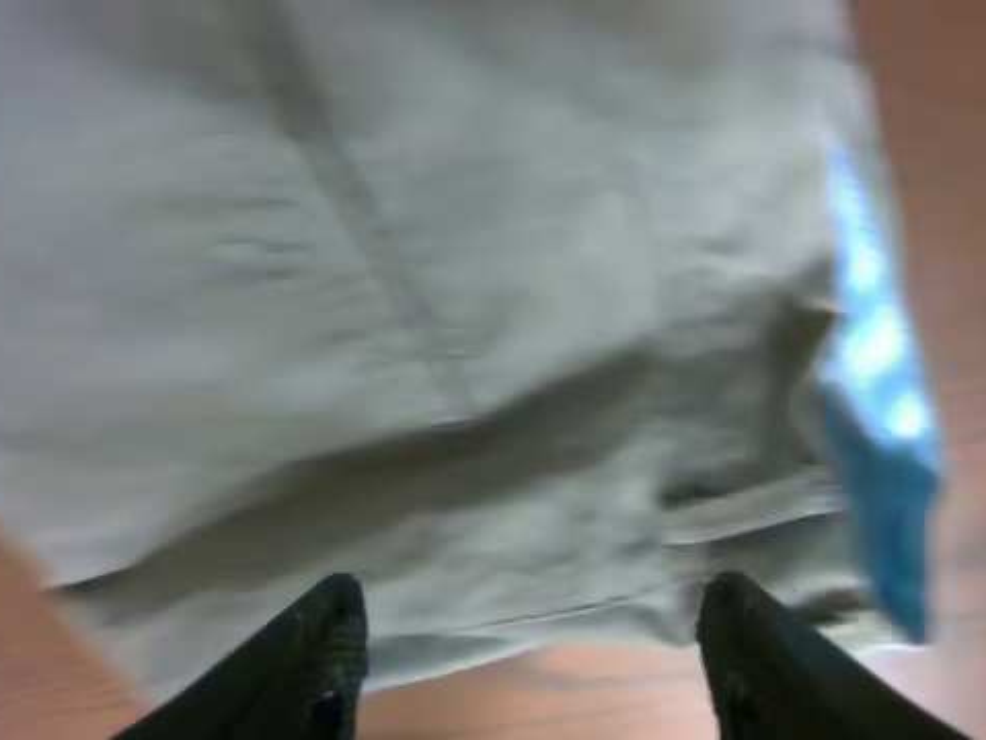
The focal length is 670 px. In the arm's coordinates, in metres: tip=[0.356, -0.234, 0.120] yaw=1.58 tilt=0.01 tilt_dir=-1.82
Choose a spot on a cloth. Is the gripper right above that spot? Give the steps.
Cloth: at (389, 270)
Going straight down, the gripper lands at: (538, 310)
Error right in the image ≈ -0.045 m
Error up in the image ≈ 0.012 m
Image right, in the arm's axes = (cos(yaw), sin(yaw)) = (cos(1.58), sin(1.58)) = (-0.009, 1.000)
Image up, in the arm's axes = (-sin(yaw), cos(yaw)) = (-1.000, -0.009)
Move = error right × image right + error up × image up = -0.045 × (-0.009, 1.000) + 0.012 × (-1.000, -0.009) = (-0.012, -0.045) m
New position = tip + move = (0.356, -0.234) + (-0.012, -0.045) = (0.344, -0.279) m
Distance to move = √((-0.012)² + (-0.045)²) = 0.047 m
Lined up (within 0.02 m)? 0.047 ≥ 0.02, so no
